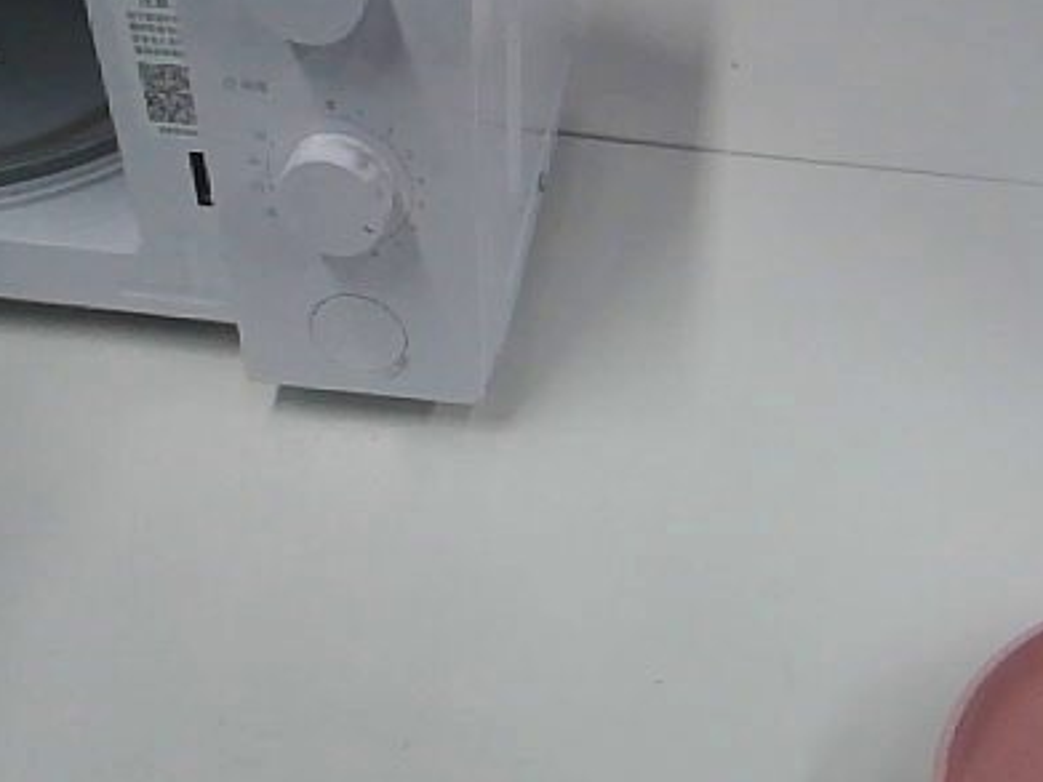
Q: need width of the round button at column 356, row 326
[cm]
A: About 3.2 centimeters across.
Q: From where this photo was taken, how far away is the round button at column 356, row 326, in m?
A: The round button at column 356, row 326 sits about 0.442 meters away.
